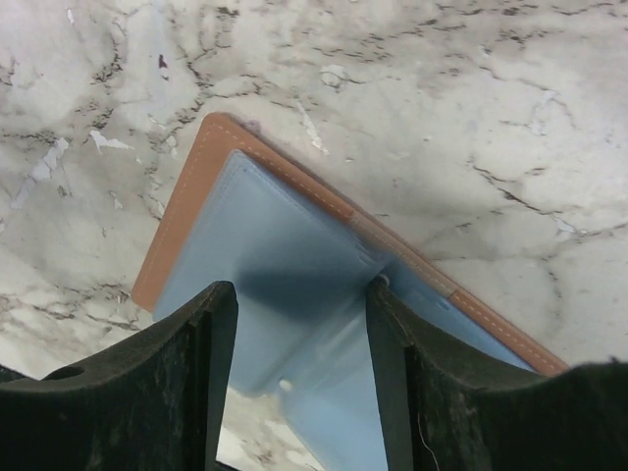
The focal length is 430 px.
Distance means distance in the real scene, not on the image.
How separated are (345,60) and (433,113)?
3.0 cm

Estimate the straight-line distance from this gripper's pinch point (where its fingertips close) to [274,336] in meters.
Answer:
0.031

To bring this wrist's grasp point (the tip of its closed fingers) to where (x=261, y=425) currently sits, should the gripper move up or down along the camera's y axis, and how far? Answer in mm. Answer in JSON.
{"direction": "down", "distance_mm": 76}

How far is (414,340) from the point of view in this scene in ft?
0.295

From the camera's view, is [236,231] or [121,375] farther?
[236,231]

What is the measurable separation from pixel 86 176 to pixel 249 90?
89 millimetres

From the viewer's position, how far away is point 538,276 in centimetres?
13.3

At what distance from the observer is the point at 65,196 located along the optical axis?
7.49 inches

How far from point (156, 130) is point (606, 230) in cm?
15.2

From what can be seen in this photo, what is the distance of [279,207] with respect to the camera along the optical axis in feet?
0.481

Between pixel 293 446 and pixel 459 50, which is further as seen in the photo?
pixel 293 446

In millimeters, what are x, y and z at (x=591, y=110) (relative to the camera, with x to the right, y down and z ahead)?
(72, -32, 109)

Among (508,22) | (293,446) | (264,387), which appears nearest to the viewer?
(508,22)

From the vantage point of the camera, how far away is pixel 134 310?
0.682 ft

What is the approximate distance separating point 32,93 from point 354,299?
153 millimetres

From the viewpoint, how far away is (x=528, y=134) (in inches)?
4.60

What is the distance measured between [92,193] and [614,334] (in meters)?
0.203

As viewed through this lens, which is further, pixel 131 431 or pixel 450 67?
pixel 450 67

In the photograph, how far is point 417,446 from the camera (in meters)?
0.073

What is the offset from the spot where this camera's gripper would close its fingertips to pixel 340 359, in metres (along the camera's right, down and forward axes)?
(0.015, 0.030, 0.020)

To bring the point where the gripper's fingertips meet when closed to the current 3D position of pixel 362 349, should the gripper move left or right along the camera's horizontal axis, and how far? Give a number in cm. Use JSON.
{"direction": "right", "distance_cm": 2.4}

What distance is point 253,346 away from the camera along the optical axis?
0.175m

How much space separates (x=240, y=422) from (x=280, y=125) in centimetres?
15.5

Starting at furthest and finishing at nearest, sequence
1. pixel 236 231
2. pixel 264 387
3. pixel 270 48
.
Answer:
1. pixel 264 387
2. pixel 236 231
3. pixel 270 48

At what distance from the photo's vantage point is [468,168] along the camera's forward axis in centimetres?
12.6

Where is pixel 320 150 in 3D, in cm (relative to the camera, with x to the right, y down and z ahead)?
(0.2, -2.8, 14.0)

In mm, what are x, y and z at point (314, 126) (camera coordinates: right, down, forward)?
(0, -35, 137)
